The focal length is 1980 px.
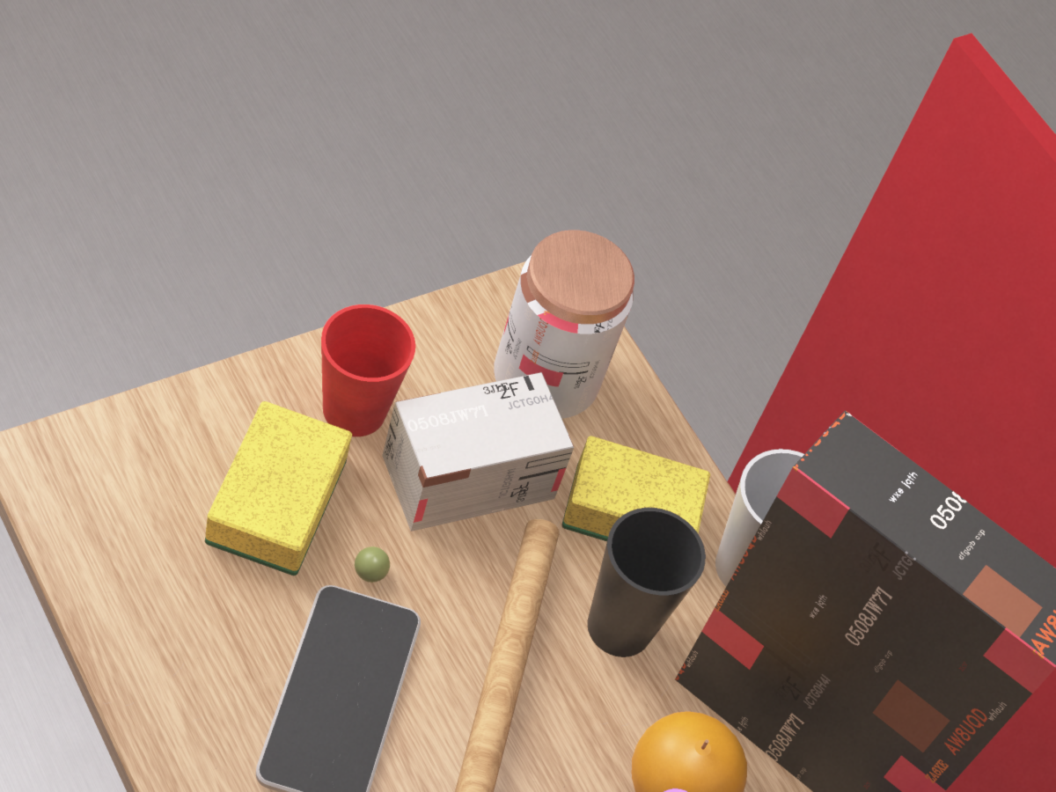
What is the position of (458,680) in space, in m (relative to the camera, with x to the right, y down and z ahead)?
(-0.048, 0.197, 1.369)

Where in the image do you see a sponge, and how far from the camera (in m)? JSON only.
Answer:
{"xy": [629, 487], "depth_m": 1.439}

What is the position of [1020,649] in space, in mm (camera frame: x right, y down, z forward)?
(283, 146, 1137)

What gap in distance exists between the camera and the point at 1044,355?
1.70 metres

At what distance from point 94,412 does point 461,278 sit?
1315 millimetres

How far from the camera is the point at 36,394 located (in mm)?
2487

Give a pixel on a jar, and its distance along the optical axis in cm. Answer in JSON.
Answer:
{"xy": [568, 317], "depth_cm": 140.3}

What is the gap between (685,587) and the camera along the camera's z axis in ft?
4.32

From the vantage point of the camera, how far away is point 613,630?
1.37m

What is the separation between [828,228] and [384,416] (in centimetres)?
156.6

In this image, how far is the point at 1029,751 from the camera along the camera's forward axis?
6.232ft

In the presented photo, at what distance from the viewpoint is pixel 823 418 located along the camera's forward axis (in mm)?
2033

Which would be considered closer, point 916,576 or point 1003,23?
point 916,576

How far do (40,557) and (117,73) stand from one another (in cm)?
157.7

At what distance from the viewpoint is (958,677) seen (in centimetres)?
118.9

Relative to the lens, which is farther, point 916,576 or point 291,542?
point 291,542

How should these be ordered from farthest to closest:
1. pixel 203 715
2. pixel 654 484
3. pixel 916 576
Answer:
pixel 654 484, pixel 203 715, pixel 916 576

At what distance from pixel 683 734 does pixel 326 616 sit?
0.26m

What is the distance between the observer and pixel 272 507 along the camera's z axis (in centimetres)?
137.5
